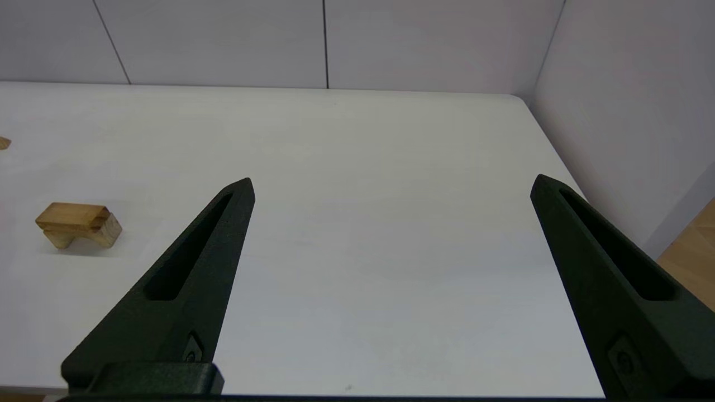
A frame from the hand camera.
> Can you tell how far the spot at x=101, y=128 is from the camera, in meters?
It's roughly 0.582 m from the lens.
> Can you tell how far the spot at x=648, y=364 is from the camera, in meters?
It's roughly 0.070 m from the lens.
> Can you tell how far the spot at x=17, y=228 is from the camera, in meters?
It's roughly 0.412 m from the lens.
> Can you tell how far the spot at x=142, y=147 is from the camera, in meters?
It's roughly 0.541 m from the lens.
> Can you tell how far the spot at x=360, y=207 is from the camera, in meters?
It's roughly 0.447 m from the lens.
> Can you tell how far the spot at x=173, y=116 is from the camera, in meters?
It's roughly 0.613 m from the lens.
